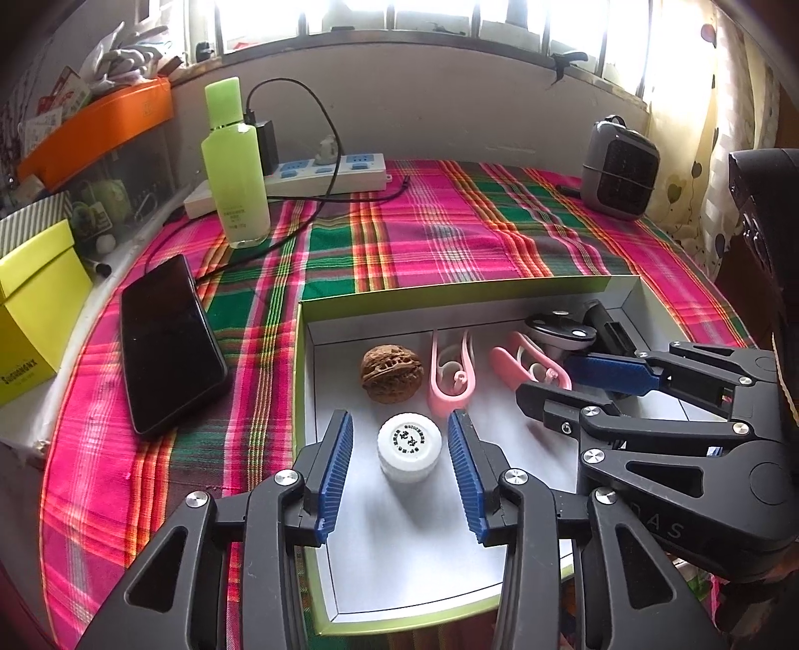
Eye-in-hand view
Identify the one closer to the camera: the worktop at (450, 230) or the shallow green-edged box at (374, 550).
the shallow green-edged box
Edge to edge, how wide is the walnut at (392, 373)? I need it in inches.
1.2 inches
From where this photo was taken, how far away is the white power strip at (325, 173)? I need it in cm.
30.0 centimetres
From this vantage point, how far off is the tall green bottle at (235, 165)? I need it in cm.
19.3 centimetres
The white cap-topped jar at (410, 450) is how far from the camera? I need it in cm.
11.9 centimetres
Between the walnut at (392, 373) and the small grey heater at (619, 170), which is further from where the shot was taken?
the small grey heater
